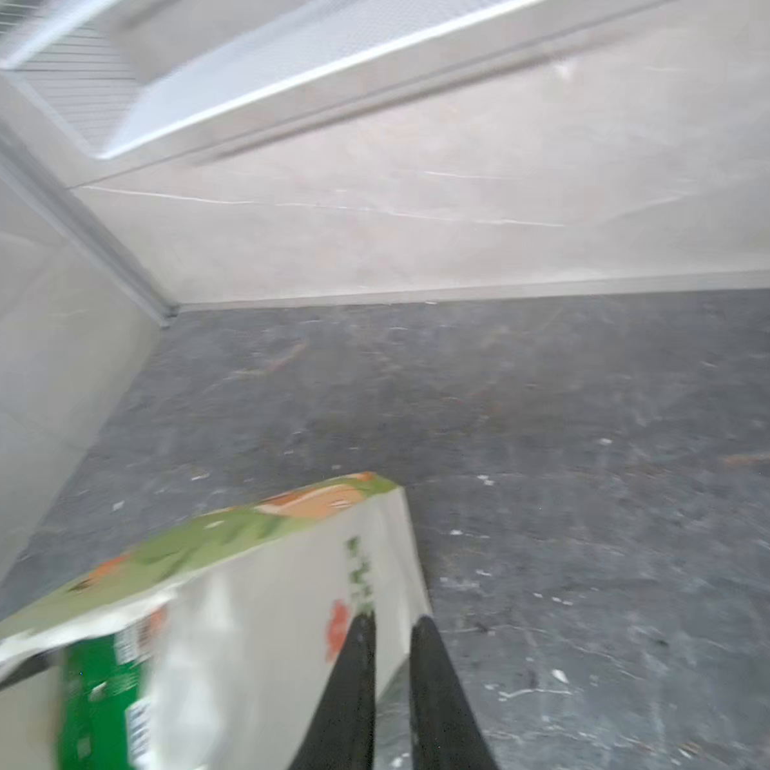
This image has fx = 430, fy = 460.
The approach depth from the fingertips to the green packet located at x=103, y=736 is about 8.5 cm.
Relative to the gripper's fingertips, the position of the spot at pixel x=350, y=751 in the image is lower.
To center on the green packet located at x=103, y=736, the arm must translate left.
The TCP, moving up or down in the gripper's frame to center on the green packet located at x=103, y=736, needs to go 20.9 cm down.
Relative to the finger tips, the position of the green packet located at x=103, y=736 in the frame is lower.
